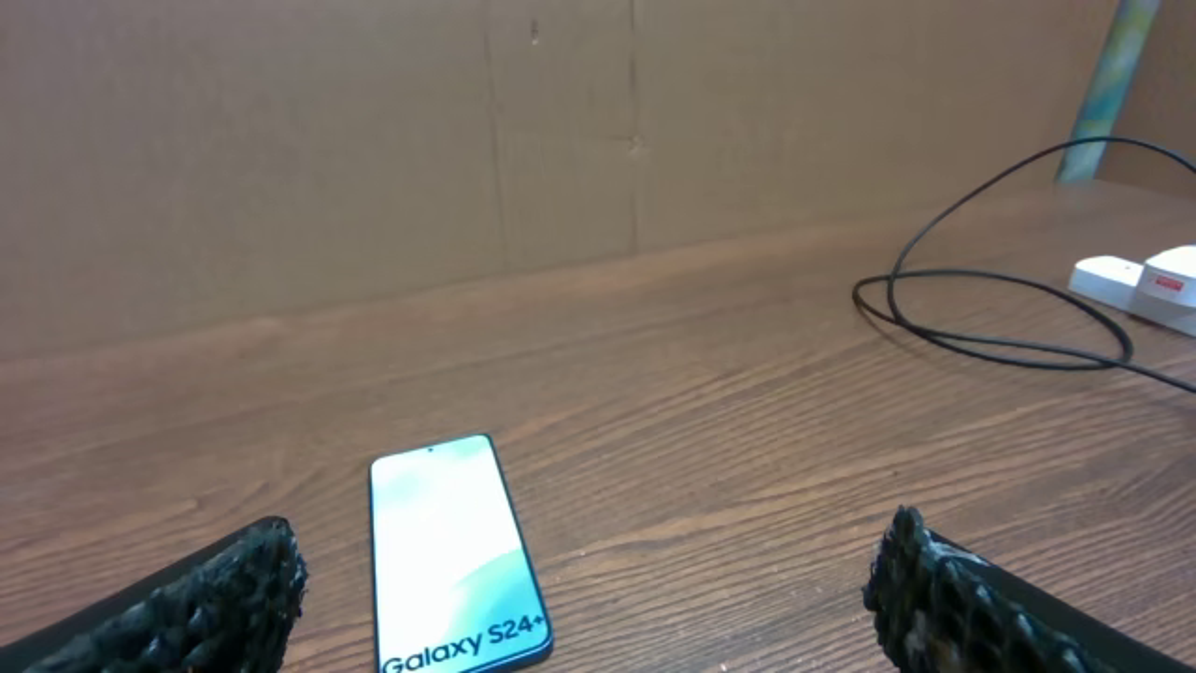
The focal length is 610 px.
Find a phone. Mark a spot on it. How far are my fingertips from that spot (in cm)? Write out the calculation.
Where the fingertips would meet: at (593, 552), depth ≈ 9.5 cm
Phone: at (462, 623), depth ≈ 26.7 cm
Forward = object depth - fingertip depth = 26.7 - 9.5 = 17.2 cm
Right of the fingertips ≈ -6.0 cm
Down from the fingertips ≈ 9.2 cm
Straight-line distance = √(forward² + right² + down²) = √(17.2² + (-6.0)² + 9.2²) = 20.4 cm
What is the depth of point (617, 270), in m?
0.63
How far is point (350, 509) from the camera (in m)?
0.34
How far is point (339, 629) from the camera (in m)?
0.28
